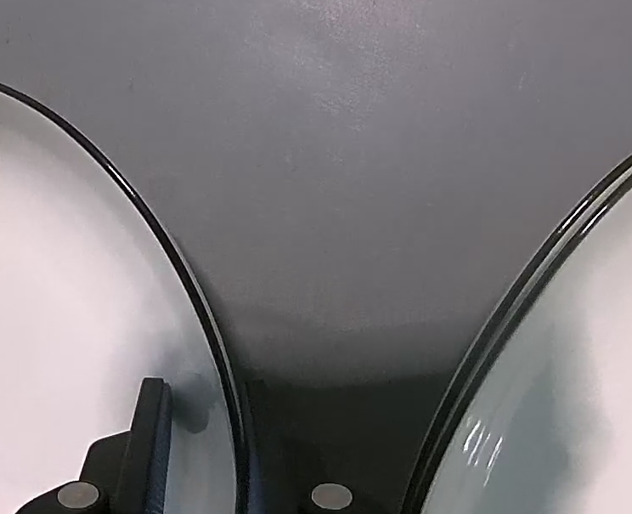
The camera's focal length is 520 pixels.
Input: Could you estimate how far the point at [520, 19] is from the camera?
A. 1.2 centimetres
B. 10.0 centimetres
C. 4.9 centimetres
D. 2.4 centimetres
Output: B.
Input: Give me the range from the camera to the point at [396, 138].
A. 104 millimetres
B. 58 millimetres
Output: A.
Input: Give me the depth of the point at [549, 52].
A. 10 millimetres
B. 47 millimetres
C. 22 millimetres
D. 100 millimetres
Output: D.
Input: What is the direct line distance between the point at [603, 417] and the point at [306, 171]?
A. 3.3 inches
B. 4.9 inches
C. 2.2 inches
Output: A.
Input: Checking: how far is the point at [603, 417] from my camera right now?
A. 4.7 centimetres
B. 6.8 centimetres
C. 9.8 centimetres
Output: C.
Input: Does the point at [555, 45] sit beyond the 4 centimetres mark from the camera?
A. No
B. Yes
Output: B.
